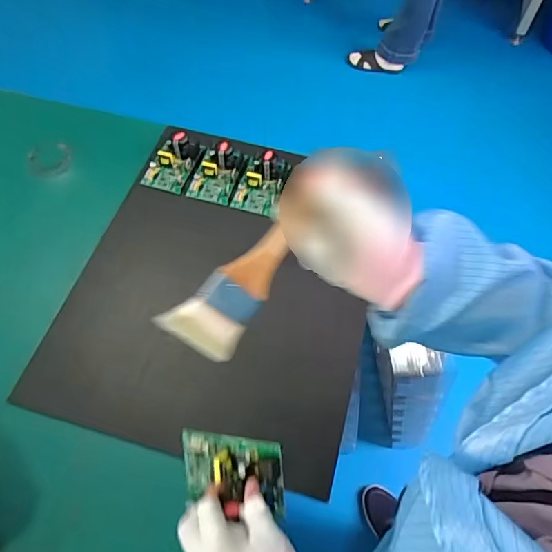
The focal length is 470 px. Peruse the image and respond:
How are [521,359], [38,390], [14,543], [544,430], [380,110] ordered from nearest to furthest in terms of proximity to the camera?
1. [544,430]
2. [521,359]
3. [14,543]
4. [38,390]
5. [380,110]

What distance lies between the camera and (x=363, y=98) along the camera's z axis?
2086 millimetres

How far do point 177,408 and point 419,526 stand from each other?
16.71 inches

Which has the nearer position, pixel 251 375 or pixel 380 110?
pixel 251 375

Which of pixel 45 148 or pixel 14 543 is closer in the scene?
pixel 14 543

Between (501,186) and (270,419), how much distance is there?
1.788m

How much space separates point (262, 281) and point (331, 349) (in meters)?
0.274

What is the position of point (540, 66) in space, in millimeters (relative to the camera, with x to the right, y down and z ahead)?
(956, -756, 1709)

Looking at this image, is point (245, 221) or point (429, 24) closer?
point (245, 221)

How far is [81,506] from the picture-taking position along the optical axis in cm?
55.8

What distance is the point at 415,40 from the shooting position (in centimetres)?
175.6

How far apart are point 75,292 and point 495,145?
182.8 centimetres

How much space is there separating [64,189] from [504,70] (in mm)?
1682

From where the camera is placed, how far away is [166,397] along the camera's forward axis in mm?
616

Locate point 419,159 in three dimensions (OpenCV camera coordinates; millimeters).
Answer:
(632, -516, 2091)

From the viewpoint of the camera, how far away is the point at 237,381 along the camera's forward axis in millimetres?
625

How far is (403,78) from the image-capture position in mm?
1818

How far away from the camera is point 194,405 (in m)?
0.618

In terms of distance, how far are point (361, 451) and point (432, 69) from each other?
1.385 m

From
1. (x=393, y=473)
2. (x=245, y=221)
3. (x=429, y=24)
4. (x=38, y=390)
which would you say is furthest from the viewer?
(x=429, y=24)

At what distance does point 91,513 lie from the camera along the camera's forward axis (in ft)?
1.827

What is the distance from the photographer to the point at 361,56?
5.821 feet

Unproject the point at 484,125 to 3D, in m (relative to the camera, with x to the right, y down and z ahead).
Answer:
(0.838, -0.607, 1.906)
